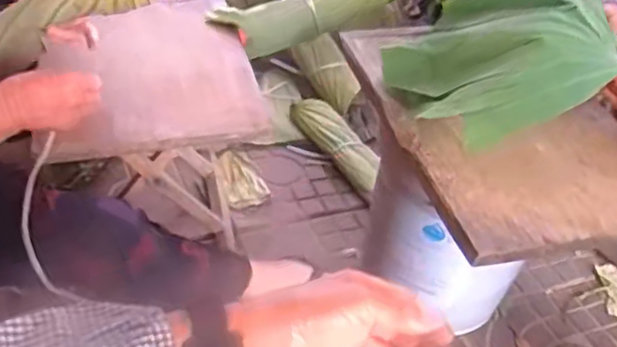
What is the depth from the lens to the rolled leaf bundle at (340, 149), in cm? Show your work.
Edges: (293, 102), (374, 189)
Physical span across the line of sight ≈ 26.6 cm
Span in pixels = sqrt((374 - 293)^2 + (189 - 102)^2) = 119 px
Focal length ≈ 620 px
Depth = focal length * physical span / span in pixels = 620 * 26.6 / 119 = 138.6 cm
